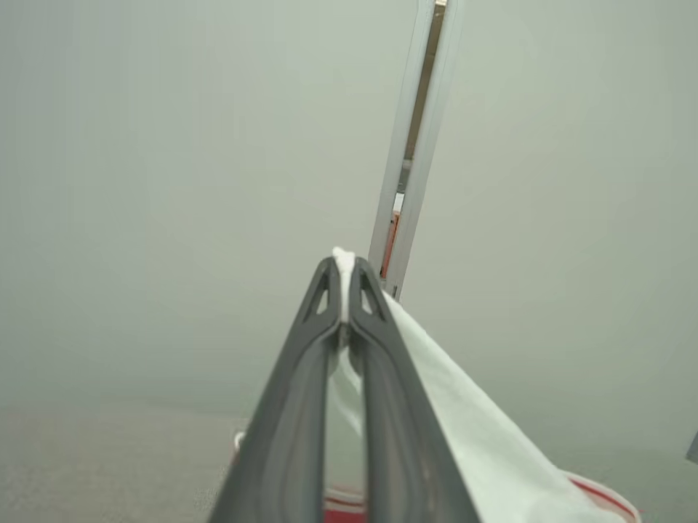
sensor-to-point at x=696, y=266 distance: 0.824 meters
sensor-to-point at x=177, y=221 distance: 0.651 meters
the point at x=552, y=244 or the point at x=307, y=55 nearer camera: the point at x=307, y=55
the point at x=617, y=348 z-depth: 0.847 meters
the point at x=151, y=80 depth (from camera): 0.590 meters
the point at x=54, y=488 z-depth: 0.301 meters
